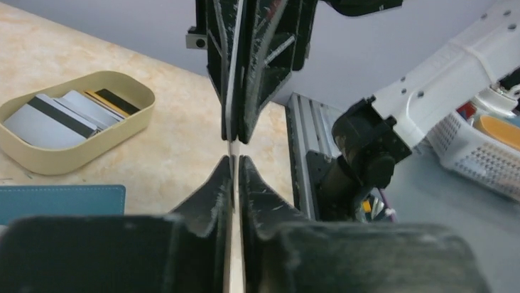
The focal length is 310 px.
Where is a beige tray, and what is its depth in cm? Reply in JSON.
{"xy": [45, 161], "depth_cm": 30.5}
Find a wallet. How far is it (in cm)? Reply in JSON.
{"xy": [11, 202], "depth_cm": 23.8}
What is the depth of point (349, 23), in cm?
62.9
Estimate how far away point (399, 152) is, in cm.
36.3
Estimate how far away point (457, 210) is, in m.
0.559
